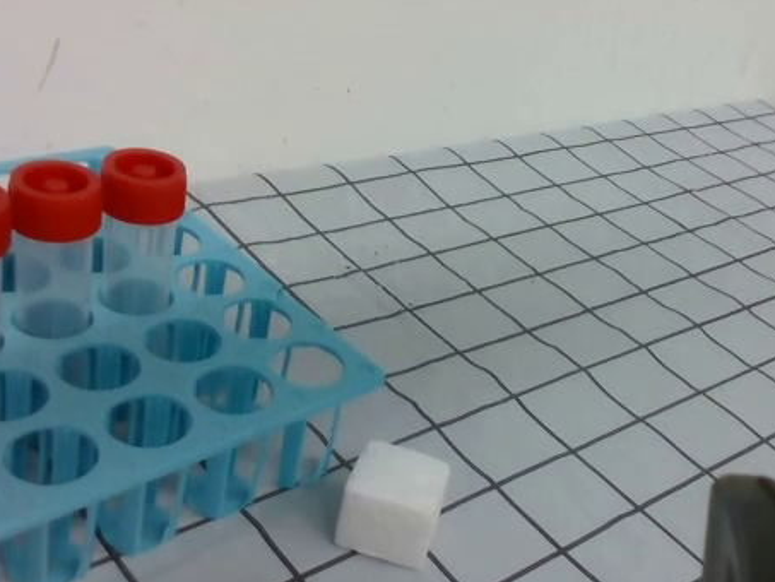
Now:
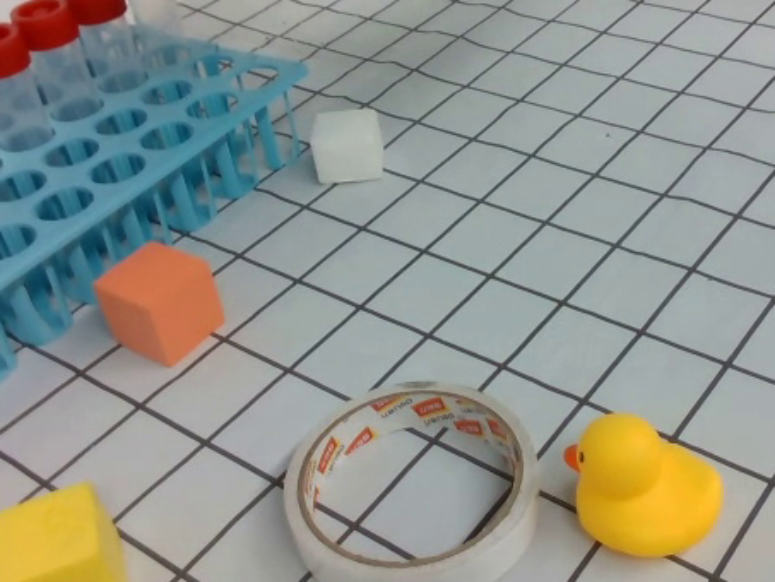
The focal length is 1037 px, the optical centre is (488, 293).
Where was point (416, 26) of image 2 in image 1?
[532, 327]
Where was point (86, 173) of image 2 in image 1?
[1, 448]
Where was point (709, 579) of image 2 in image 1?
out of view
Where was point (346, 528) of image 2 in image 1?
out of view
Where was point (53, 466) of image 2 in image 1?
out of view
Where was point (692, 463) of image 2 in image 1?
out of view
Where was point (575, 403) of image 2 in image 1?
out of view
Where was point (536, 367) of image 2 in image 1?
out of view
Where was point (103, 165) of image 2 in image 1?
[35, 438]
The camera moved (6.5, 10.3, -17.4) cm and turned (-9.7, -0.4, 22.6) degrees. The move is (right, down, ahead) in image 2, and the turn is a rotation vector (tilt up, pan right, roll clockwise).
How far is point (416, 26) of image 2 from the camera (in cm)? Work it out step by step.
In image 1: (532, 327)
Lens distortion: small
With the camera's turn undone = (532, 327) rotated by (9.7, 0.4, -22.6) degrees = (515, 134)
Disparity in y = 134 - 26 = 108 px
Pixels from centre = 134 - 293 = -159 px
Depth = (focal length * move down - pixels from centre * move ahead) / disparity = (1037 * 10.3 - (-159) * (-17.4)) / 108 = (10681.1 - 2766.6) / 108 = 7914.5 / 108 = 73.3 cm
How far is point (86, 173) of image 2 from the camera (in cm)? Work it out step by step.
In image 1: (1, 448)
Lens distortion: small
With the camera's turn undone = (1, 448) rotated by (9.7, 0.4, -22.6) degrees = (82, 444)
Disparity in y = 444 - 173 = 271 px
Pixels from centre = 444 - 293 = 151 px
Depth = (focal length * move down - pixels from centre * move ahead) / disparity = (1037 * 10.3 - 151 * (-17.4)) / 271 = (10681.1 - (-2627.4)) / 271 = 13308.5 / 271 = 49.1 cm
